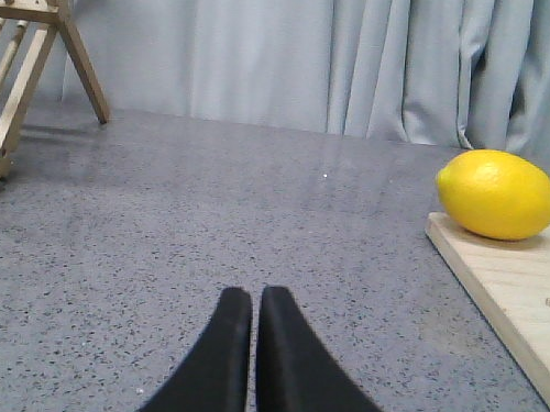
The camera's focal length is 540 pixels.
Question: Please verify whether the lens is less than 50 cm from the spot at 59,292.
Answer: yes

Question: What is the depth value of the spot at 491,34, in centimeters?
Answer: 70.5 cm

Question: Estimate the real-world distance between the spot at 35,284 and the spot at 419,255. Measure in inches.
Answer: 10.5 in

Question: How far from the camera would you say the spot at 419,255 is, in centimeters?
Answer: 41.7 cm

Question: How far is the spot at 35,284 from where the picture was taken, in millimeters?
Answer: 317 mm

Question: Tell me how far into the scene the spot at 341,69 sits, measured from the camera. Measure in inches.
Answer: 29.2 in

